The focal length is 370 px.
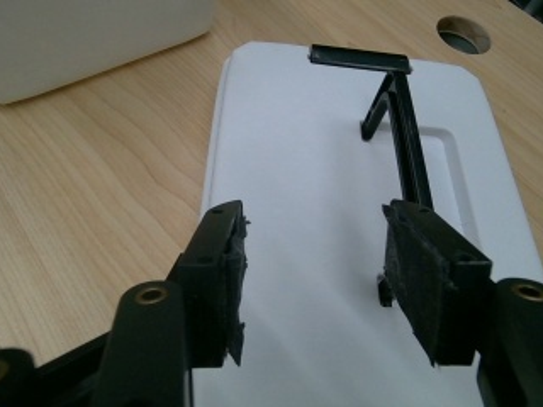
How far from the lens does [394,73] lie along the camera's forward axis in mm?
177

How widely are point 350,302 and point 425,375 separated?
0.140 ft

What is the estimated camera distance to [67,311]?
0.18 meters

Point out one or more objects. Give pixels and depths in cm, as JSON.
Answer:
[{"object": "flat white lid", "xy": [350, 211], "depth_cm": 19.0}, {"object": "raised black handle", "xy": [403, 141], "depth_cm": 16.3}]

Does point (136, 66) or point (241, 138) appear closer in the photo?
point (241, 138)

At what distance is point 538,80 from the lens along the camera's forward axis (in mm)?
294

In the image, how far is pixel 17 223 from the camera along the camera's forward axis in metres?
0.20

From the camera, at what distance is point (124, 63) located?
25.3 cm

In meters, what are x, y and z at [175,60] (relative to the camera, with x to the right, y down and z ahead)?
(-0.067, -0.101, 0.261)

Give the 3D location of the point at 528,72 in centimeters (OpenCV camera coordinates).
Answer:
(21.5, -11.0, 29.8)

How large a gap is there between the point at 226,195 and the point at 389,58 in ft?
0.49

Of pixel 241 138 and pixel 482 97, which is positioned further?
pixel 482 97

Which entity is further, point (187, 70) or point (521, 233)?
point (187, 70)

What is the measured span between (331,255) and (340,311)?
0.087ft

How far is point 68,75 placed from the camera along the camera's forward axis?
23.0 centimetres

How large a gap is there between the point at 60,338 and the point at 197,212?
0.09m

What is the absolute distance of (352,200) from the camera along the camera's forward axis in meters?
0.19

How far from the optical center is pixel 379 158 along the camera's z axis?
0.21 m
